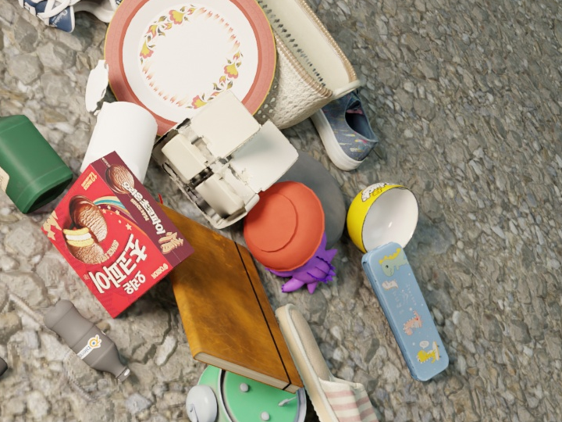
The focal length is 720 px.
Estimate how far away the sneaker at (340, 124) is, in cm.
117.6
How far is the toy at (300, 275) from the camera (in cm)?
98.5
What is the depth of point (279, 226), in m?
0.926
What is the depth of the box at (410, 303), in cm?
104.5
